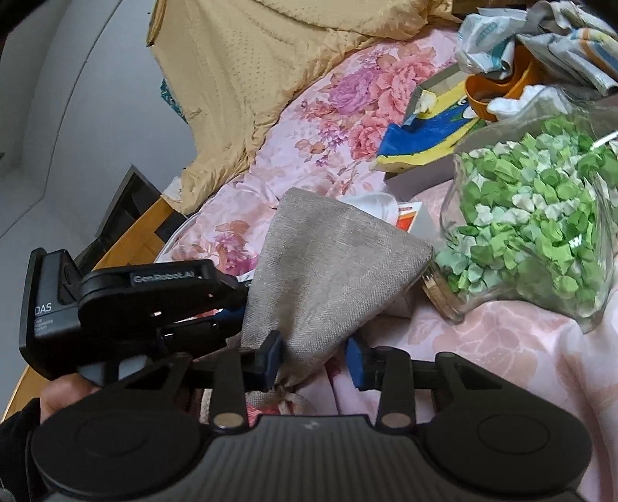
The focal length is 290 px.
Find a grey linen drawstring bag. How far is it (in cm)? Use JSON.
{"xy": [328, 270], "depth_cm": 16.7}
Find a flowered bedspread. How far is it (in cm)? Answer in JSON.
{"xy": [321, 123], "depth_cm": 55.3}
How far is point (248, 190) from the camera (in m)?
0.535
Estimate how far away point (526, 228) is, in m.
0.111
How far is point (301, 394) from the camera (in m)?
0.161
